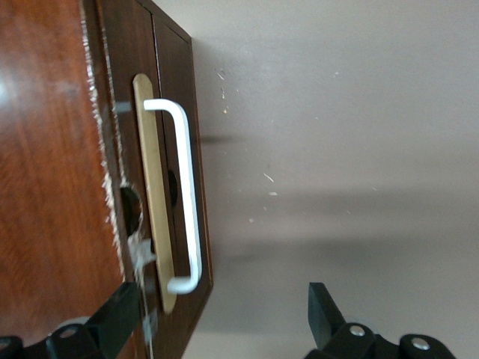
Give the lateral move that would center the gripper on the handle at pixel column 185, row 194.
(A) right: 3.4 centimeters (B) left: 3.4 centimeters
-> B
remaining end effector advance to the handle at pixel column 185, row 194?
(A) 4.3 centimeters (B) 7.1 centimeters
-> B
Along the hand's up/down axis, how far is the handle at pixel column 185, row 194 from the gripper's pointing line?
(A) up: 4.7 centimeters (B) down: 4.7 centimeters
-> A
